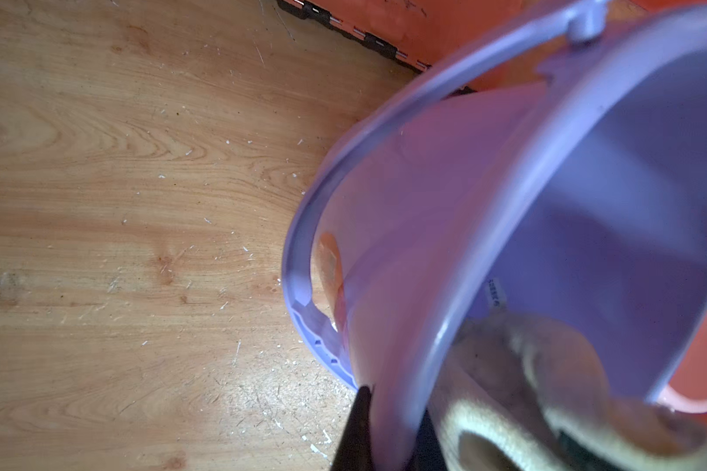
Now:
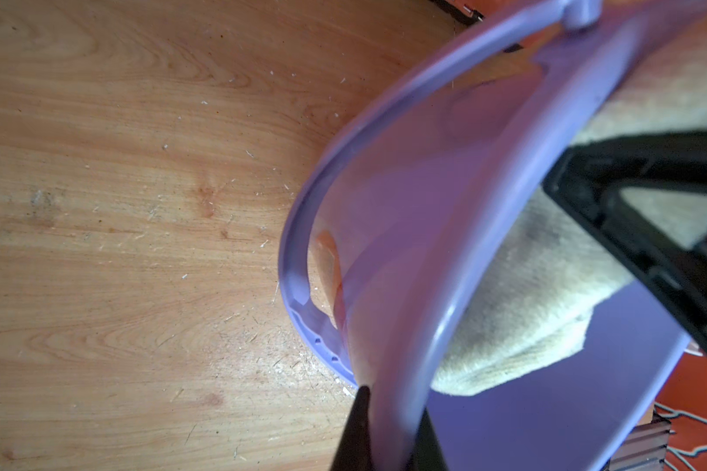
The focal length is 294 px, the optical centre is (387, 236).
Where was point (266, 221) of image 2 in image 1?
[225, 284]
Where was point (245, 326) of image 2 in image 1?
[206, 388]
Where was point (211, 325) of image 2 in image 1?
[171, 389]
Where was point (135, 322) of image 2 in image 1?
[96, 390]
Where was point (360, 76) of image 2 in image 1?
[317, 136]
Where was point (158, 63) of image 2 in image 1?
[117, 145]
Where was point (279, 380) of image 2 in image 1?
[243, 440]
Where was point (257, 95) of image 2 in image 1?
[214, 165]
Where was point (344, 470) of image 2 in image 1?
on the gripper
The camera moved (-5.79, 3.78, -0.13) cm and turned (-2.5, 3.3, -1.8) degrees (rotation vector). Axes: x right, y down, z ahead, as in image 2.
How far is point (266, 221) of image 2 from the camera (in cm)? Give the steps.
Match in image 1: (225, 284)
Lens distortion: small
With the camera's turn undone = (225, 284) rotated by (2.5, -3.3, 1.8) degrees = (202, 267)
Parallax in x = 202 − 266 = -64 px
Pixels from centre = 202 − 387 = -185 px
Depth = (focal length × move right − pixels from centre × move ahead) ÷ parallax = (294 × (-5.79) − (-185) × (-0.13)) ÷ (-64) = (-1702.26 − 24.05) ÷ (-64) = -1726.31 ÷ (-64) = 27.0 cm
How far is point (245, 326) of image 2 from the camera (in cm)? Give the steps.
Match in image 1: (206, 388)
Lens distortion: small, but non-square pixels can throw off triangulation
Estimated depth ≈ 27.0 cm
